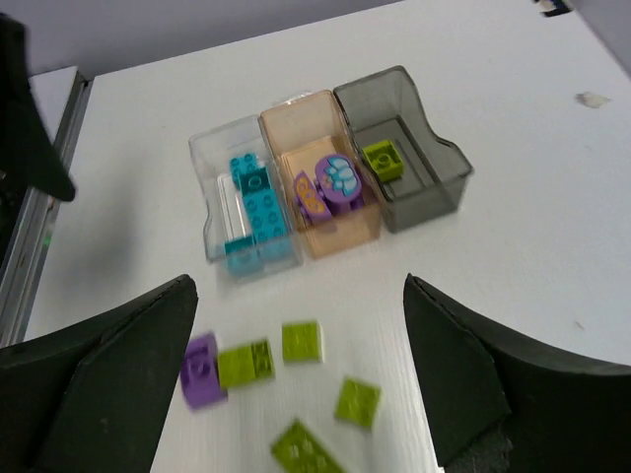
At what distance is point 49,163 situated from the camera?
27.1cm

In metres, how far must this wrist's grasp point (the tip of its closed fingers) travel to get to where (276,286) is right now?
0.24

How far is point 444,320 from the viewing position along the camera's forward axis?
0.11 meters

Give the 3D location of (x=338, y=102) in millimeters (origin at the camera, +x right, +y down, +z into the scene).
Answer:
(24, -144, 398)

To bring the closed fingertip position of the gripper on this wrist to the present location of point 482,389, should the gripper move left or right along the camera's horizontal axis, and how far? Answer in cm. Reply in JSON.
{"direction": "right", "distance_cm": 4.2}

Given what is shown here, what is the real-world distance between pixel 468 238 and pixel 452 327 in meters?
0.29

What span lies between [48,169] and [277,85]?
33.6 cm

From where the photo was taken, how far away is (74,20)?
1.906 ft

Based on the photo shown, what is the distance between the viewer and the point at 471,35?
1.671 feet

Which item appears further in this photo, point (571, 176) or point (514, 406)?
point (571, 176)

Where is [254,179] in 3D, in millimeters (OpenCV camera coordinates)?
(-63, -64, 398)

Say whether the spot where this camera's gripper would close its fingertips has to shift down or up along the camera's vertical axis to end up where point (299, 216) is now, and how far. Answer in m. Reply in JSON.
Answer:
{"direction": "up", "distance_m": 0.043}

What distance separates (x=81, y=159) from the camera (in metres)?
0.53

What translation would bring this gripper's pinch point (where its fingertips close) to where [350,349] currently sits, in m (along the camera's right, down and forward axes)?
(0.037, 0.078, 0.192)

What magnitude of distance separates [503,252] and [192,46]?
0.57 metres

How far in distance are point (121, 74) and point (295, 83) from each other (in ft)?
0.98

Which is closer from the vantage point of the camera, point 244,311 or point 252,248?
point 252,248

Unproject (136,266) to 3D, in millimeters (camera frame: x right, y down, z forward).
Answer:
(-198, 27, 425)

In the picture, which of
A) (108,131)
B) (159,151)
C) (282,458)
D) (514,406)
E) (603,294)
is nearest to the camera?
(514,406)

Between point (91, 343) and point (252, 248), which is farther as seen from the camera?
point (252, 248)

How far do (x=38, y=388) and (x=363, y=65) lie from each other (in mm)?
537

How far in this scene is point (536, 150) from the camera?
40.7 centimetres

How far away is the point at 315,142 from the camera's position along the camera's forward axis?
461 millimetres

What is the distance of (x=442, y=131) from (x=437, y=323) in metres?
0.38

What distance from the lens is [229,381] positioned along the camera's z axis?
1.073 ft

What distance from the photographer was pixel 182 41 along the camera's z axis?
0.63 metres

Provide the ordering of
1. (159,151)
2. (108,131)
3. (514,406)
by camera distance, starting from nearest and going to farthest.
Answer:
(514,406), (159,151), (108,131)
